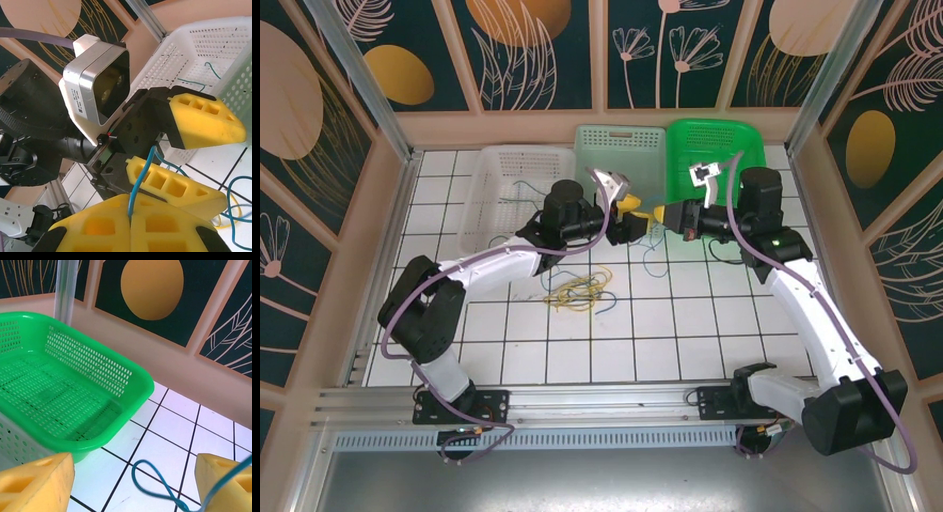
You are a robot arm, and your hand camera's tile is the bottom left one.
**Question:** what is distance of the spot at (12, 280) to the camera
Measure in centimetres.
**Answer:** Around 49.8 centimetres.

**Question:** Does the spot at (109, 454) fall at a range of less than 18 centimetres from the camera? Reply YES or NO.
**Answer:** NO

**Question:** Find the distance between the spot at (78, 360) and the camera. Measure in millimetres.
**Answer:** That's 504 millimetres.

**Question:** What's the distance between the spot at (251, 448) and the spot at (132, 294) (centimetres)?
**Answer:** I get 51.0 centimetres.

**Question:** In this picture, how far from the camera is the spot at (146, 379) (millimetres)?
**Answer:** 423 millimetres.

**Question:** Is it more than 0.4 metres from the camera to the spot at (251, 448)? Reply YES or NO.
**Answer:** YES

